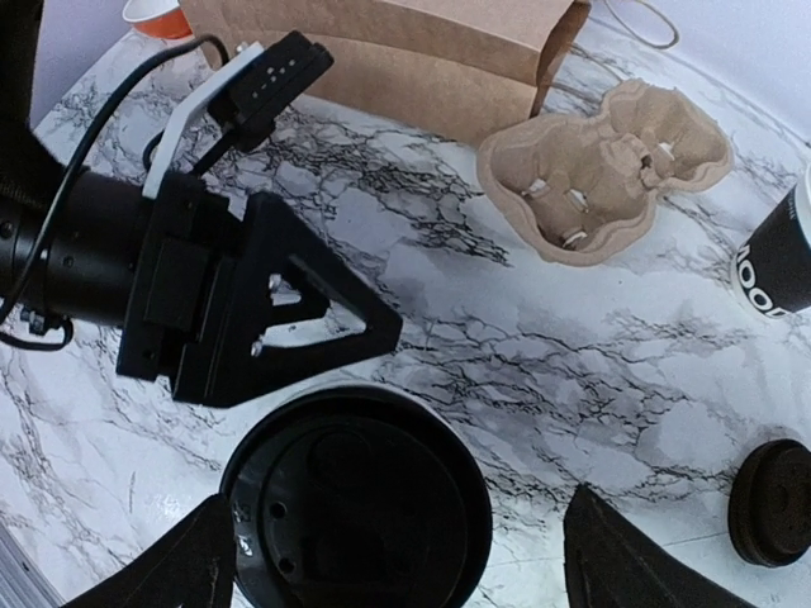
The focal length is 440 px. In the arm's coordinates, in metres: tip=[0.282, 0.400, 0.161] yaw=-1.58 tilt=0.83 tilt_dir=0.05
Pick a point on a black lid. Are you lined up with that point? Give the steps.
Black lid: pixel (359, 497)
Where the gripper would land if it went straight down: (404, 512)
Error right in the picture ≈ -0.013 m
Error up in the picture ≈ 0.005 m
Picture right, in the arm's axes = (cos(yaw), sin(yaw)) = (cos(-1.58), sin(-1.58)) = (-0.009, -1.000)
Picture up, in the arm's axes = (-sin(yaw), cos(yaw)) = (1.000, -0.009)
Move = error right × picture right + error up × picture up = -0.013 × (-0.009, -1.000) + 0.005 × (1.000, -0.009) = (0.005, 0.013) m
Target = tip + move = (0.282, 0.400) + (0.005, 0.013) = (0.287, 0.413) m
Length of the move = √(0.005² + 0.013²) = 0.014 m
Lined up (within 0.02 m)? 0.014 < 0.02, so yes
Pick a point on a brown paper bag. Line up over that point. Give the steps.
Brown paper bag: pixel (454, 69)
Where the gripper would land if it went straight down: (404, 512)
Error right in the picture ≈ 0.035 m
Error up in the picture ≈ 0.255 m
Picture right, in the arm's axes = (cos(yaw), sin(yaw)) = (cos(-1.58), sin(-1.58)) = (-0.009, -1.000)
Picture up, in the arm's axes = (-sin(yaw), cos(yaw)) = (1.000, -0.009)
Move = error right × picture right + error up × picture up = 0.035 × (-0.009, -1.000) + 0.255 × (1.000, -0.009) = (0.255, -0.037) m
Target = tip + move = (0.282, 0.400) + (0.255, -0.037) = (0.537, 0.363) m
Length of the move = √(0.255² + (-0.037)²) = 0.258 m
Lined up to begin with (within 0.02 m)? 0.258 ≥ 0.02, so no
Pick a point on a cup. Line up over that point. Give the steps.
Cup: pixel (769, 278)
Where the gripper would land if it went straight down: (404, 512)
Error right in the picture ≈ 0.240 m
Error up in the picture ≈ 0.104 m
Picture right, in the arm's axes = (cos(yaw), sin(yaw)) = (cos(-1.58), sin(-1.58)) = (-0.009, -1.000)
Picture up, in the arm's axes = (-sin(yaw), cos(yaw)) = (1.000, -0.009)
Move = error right × picture right + error up × picture up = 0.240 × (-0.009, -1.000) + 0.104 × (1.000, -0.009) = (0.102, -0.241) m
Target = tip + move = (0.282, 0.400) + (0.102, -0.241) = (0.384, 0.159) m
Length of the move = √(0.102² + (-0.241)²) = 0.262 m
Lined up to begin with (within 0.02 m)? 0.262 ≥ 0.02, so no
